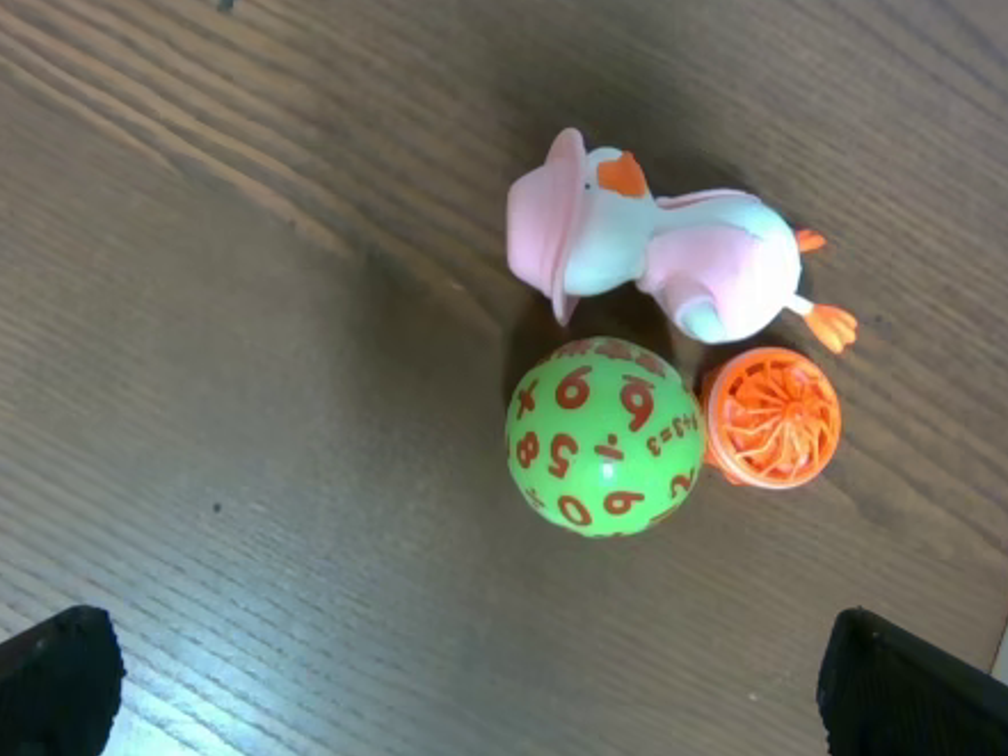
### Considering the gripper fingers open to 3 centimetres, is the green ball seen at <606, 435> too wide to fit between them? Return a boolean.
true

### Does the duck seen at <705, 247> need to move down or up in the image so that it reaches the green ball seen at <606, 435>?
down

